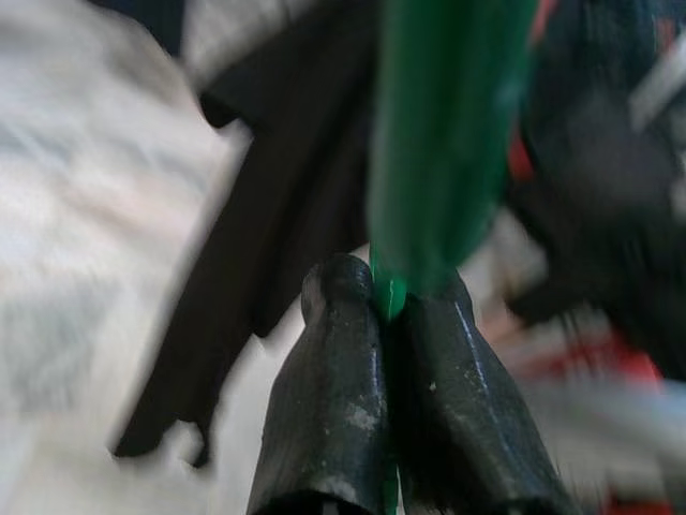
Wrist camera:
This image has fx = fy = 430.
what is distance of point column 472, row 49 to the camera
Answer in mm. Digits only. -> 65
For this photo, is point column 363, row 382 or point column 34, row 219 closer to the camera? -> point column 363, row 382
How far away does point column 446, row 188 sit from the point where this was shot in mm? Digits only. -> 84
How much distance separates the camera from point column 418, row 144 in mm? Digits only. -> 79
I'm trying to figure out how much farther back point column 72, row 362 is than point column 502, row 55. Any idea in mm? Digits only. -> 664
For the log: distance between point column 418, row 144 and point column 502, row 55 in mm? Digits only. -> 20
